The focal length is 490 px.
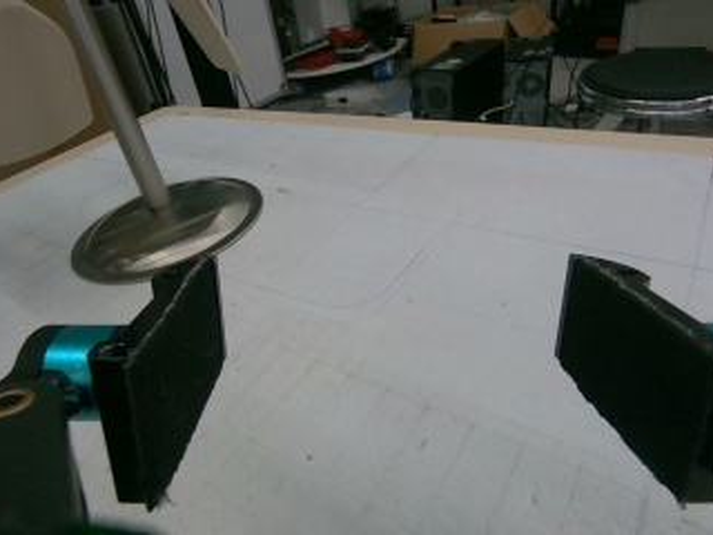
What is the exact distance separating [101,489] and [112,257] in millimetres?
182

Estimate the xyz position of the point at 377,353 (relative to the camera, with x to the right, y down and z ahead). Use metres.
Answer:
(0.010, 0.041, 0.230)

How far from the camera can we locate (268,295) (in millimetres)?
280

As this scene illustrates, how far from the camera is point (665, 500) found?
15.9 centimetres

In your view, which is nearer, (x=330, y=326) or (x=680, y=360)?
(x=680, y=360)

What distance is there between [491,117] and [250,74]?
4.316 feet

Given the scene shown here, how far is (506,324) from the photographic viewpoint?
23.3 centimetres

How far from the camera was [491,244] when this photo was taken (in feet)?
0.94

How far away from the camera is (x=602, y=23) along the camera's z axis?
94.16 inches

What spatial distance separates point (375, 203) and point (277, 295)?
0.357ft

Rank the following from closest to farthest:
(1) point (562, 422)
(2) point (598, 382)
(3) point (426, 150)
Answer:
(2) point (598, 382) < (1) point (562, 422) < (3) point (426, 150)

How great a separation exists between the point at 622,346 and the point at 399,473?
11.6 cm

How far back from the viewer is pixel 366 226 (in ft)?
1.06

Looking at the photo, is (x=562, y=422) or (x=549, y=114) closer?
(x=562, y=422)

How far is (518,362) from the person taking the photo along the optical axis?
0.699 ft

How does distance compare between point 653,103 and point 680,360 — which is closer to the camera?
point 680,360

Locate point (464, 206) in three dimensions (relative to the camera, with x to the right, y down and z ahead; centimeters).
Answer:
(7.1, -4.1, 32.3)

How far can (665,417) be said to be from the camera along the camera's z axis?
7.7 cm

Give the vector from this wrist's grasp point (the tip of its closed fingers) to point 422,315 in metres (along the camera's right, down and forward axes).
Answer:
(0.028, 0.018, 0.134)

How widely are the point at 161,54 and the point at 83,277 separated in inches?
66.03

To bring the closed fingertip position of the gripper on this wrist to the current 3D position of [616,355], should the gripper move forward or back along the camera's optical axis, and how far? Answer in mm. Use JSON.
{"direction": "back", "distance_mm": 24}

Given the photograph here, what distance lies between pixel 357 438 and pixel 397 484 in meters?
0.03

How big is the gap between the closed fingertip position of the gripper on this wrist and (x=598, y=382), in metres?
0.05

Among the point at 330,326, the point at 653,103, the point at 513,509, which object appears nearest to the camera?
the point at 513,509

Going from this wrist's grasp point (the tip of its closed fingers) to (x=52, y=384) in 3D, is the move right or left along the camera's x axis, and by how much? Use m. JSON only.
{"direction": "left", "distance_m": 0.045}

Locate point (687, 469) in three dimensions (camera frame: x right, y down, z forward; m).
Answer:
(0.049, 0.030, 0.072)

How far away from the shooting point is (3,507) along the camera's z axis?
0.04m
